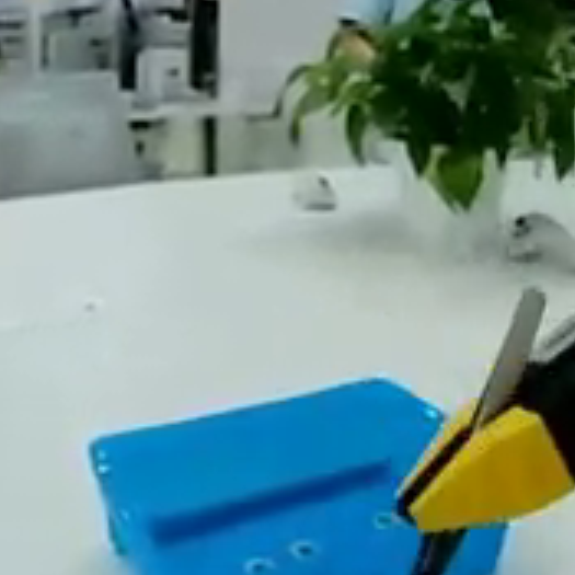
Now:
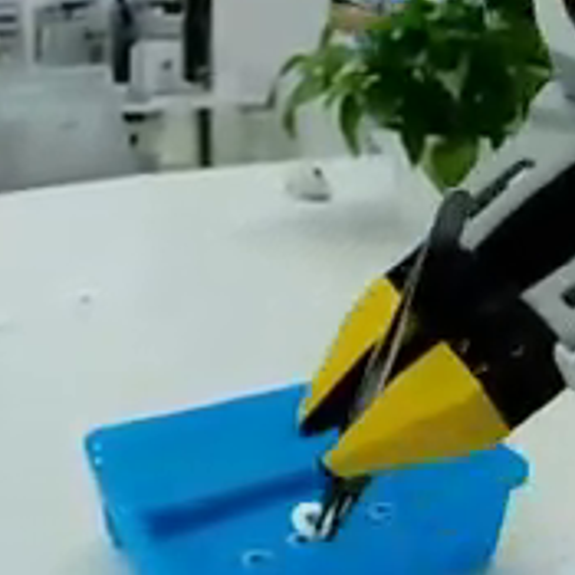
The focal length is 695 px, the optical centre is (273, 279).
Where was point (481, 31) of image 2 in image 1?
[487, 42]
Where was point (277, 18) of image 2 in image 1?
[283, 24]
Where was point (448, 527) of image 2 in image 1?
hidden
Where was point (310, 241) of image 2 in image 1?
[316, 249]
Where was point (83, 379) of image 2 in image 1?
[88, 386]
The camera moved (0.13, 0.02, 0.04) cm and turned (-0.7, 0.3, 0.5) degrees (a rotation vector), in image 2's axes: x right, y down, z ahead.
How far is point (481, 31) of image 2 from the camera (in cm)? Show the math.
In image 1: (487, 42)
Lens distortion: too large to triangulate
Depth: about 71.3 cm
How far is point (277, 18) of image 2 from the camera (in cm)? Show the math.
In image 1: (283, 24)
Lens distortion: too large to triangulate
Depth: about 313.1 cm
